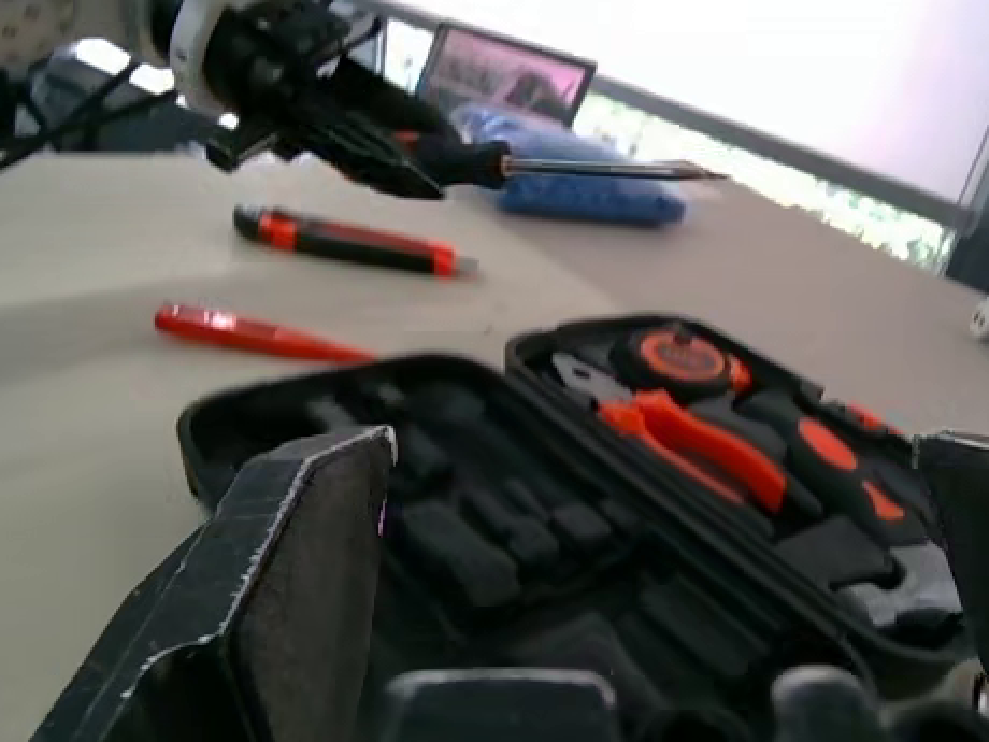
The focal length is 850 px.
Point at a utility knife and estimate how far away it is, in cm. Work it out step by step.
Pixel: (347, 241)
Edges: (233, 219), (475, 270)
Apparent size = √((475 - 233)² + (270 - 219)²) = 247 px
Physical size ≈ 15.4 cm
Depth = focal length · physical size / apparent size = 850 · 15.4 / 247 = 53.0 cm
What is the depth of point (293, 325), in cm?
43.6
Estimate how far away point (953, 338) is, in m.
0.66
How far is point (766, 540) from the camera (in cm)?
31.9
